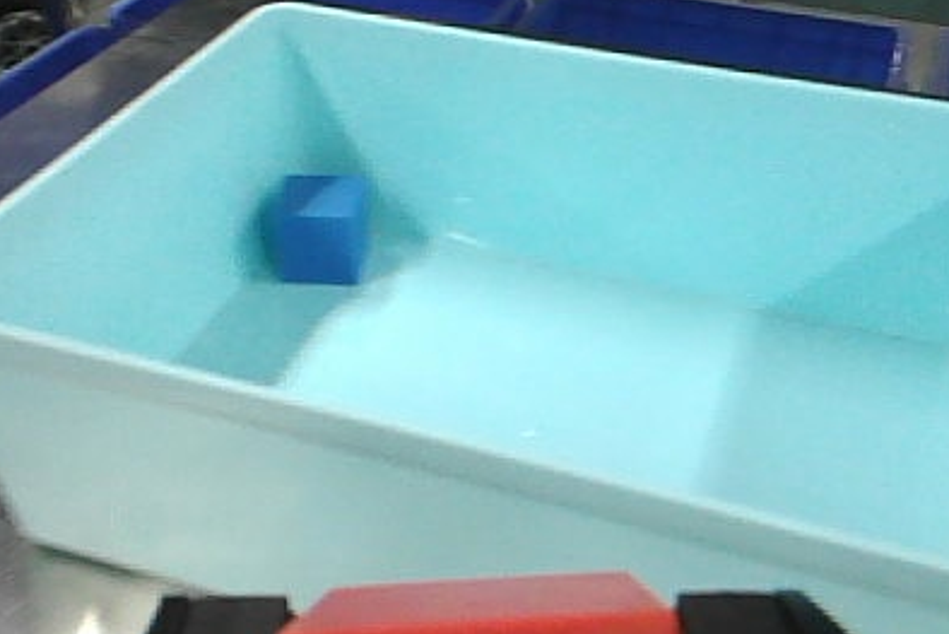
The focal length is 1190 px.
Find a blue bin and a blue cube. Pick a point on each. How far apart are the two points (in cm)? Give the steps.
Blue bin: pixel (699, 39), depth ≈ 110.6 cm
Blue cube: pixel (319, 210), depth ≈ 49.0 cm
Gap in the image plane ≈ 35.6 cm
Depth gap = 110.6 − 49.0 = 61.6 cm
Total distance = √(gap in the image plane² + depth gap²) = √(35.6² + 61.6²) = 71.1 cm
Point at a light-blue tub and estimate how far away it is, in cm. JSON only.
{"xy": [694, 329], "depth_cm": 48.8}
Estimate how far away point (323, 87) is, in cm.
51.4
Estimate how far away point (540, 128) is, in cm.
49.0
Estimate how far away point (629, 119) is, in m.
0.474
